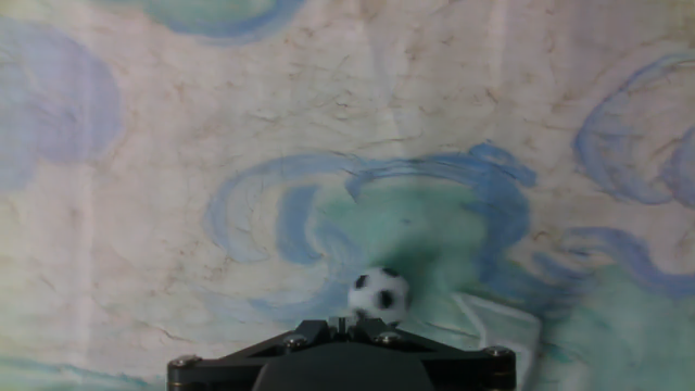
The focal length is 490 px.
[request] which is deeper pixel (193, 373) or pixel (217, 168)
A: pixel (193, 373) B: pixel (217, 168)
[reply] B
